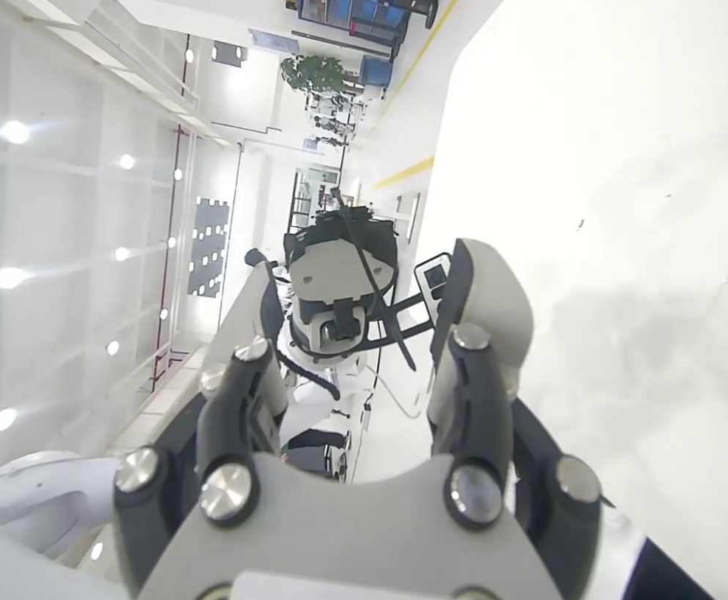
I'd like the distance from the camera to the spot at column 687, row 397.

Looks like 8.8 inches.

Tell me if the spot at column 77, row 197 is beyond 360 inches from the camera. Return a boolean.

False

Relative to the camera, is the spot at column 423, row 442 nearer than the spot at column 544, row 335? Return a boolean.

False

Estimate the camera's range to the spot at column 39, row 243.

173.4 inches, roughly.

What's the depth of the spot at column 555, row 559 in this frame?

2.7 inches.

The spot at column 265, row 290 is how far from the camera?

It's 4.4 inches away.

